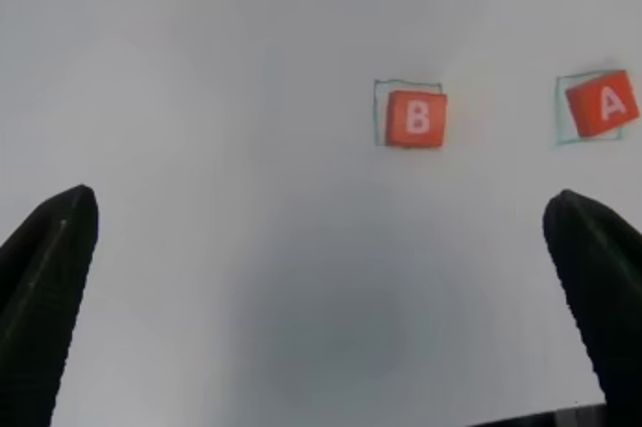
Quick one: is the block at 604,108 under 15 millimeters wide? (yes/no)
no
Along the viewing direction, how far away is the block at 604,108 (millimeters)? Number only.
337
